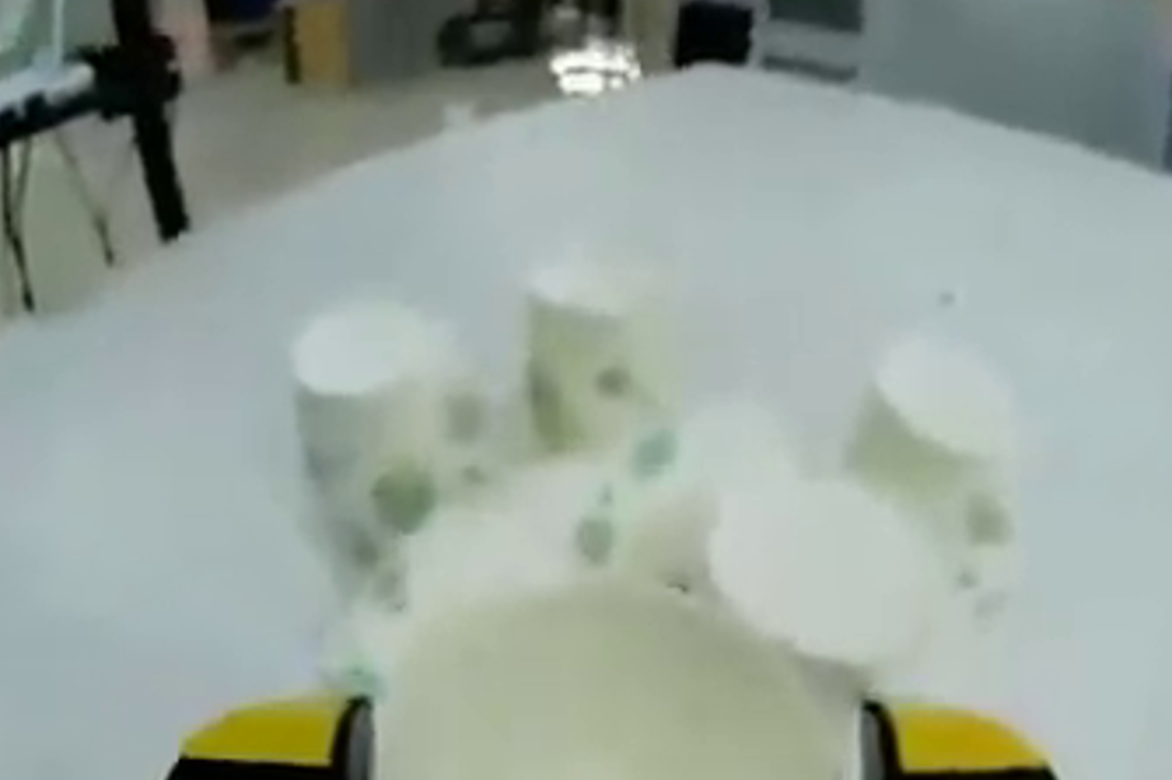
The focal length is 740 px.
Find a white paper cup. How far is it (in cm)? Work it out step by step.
Pixel: (596, 351)
Opposite edges: (529, 358), (668, 344)
Span in the image = sqrt((668 - 529)^2 + (358 - 344)^2) = 140 px
Actual span ≈ 4.4 cm
Distance = focal length * actual span / span in the image = 740 * 4.4 / 140 = 23.3 cm
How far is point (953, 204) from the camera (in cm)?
55.0
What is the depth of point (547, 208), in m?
0.522
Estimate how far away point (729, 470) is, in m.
0.187
